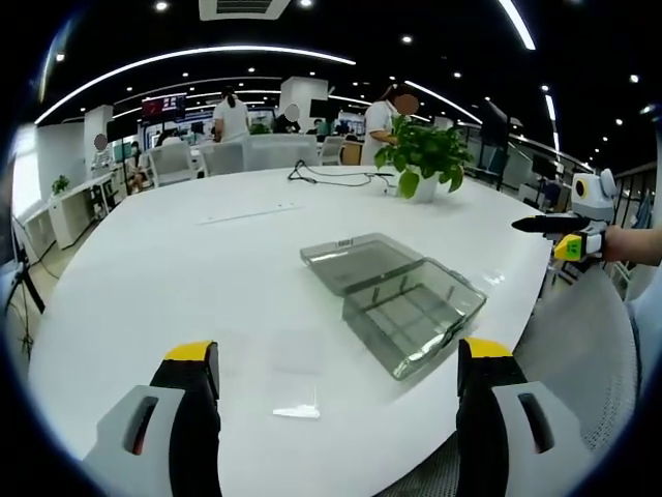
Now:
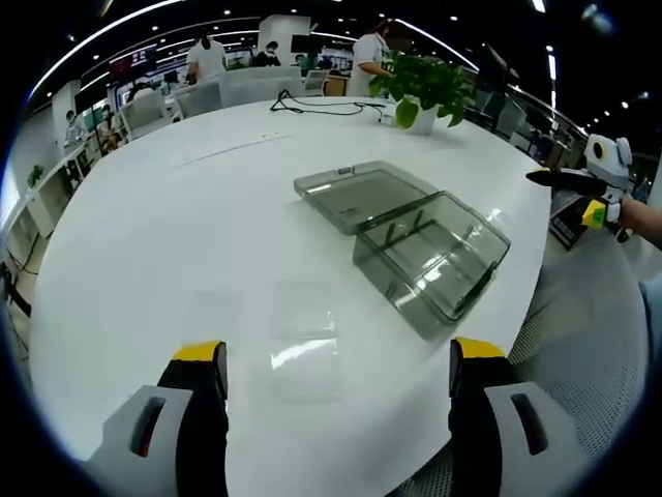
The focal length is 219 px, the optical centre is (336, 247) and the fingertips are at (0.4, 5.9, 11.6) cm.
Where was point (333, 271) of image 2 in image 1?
[324, 326]
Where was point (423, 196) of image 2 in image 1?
[409, 263]
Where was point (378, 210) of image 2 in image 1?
[366, 276]
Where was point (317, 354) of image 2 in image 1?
[304, 388]
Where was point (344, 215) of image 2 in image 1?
[338, 280]
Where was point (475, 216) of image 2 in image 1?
[455, 278]
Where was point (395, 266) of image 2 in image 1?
[374, 323]
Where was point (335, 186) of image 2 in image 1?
[335, 256]
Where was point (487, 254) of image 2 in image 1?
[466, 309]
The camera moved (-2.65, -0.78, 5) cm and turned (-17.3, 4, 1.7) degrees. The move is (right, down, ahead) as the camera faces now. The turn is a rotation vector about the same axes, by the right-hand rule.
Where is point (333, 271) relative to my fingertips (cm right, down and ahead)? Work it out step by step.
In image 1: (324, 326)
Lens distortion: small
Corrected for the turn = (324, 326) rotated by (17.3, -4, -1.7) degrees = (311, 257)
Shift in x = 311 − 333 = -22 px
Pixels from centre = 311 − 336 = -25 px
Depth = (focal length × move right − pixels from centre × move ahead) / shift = (219 × (-2.65) − (-25) × 5) / (-22) = (-580.35 − (-125)) / (-22) = -455.35 / (-22) = 20.7 cm
Right of the camera = (x − centre x) × depth / focal length = (333 − 336) × 20.7 / 219 = -0.3 cm
Down from the camera = (y − centre y) × depth / focal length = (271 − 247) × 20.7 / 219 = 2.3 cm
From the fingertips = (right, down, depth) − fingertips = (-0.3, 2.3, 20.7) − (0.4, 5.9, 11.6) = (-0.7, -3.6, 9.1) cm
Between the fingers? no
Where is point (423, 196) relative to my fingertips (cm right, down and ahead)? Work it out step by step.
In image 1: (409, 263)
Lens distortion: too large to triangulate
Depth by eye ≈ 27.8 cm
Right of the camera ≈ 11.9 cm
Down from the camera ≈ -7.1 cm
From the fingertips = (right, down, depth) − fingertips = (11.9, -7.1, 27.8) − (0.4, 5.9, 11.6) = (11.5, -13.0, 16.2) cm
Between the fingers? no
